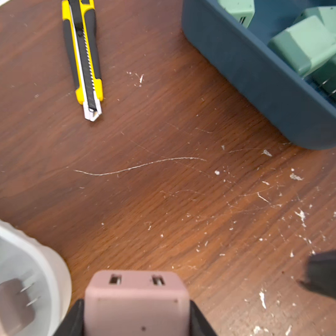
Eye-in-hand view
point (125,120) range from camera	0.236 meters
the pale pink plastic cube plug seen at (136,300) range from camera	0.069 meters
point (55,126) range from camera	0.223 meters
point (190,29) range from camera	0.249 meters
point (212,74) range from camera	0.265 meters
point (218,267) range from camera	0.207 meters
